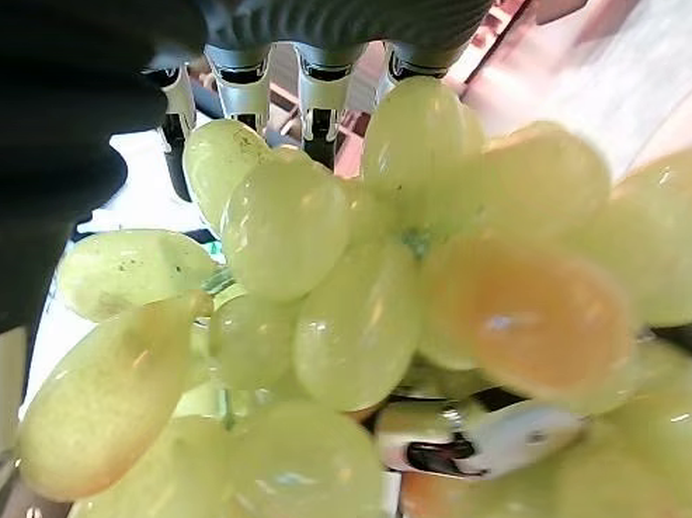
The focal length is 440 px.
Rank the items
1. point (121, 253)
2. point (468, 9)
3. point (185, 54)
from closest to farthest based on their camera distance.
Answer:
point (185, 54), point (468, 9), point (121, 253)

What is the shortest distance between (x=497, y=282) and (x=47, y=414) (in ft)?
0.24

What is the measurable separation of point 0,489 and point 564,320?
8.8 centimetres

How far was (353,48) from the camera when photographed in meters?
0.10

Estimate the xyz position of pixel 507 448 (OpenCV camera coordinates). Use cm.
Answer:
(3.0, 3.5, 8.5)

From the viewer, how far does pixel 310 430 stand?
8.3 centimetres

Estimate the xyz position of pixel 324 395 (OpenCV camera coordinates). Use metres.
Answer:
(-0.004, 0.026, 0.082)

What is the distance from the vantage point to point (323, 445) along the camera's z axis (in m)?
0.08

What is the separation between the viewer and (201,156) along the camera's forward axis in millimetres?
108

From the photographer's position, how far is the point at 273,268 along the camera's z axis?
0.08 m

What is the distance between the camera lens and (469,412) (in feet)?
0.28

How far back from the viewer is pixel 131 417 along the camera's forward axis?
6.9 centimetres

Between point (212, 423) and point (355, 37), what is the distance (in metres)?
0.08

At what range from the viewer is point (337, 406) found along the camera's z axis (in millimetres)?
83

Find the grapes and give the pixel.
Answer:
(340,324)

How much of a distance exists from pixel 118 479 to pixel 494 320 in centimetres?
7.0

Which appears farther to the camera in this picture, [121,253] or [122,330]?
[121,253]

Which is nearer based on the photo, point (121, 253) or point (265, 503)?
point (265, 503)
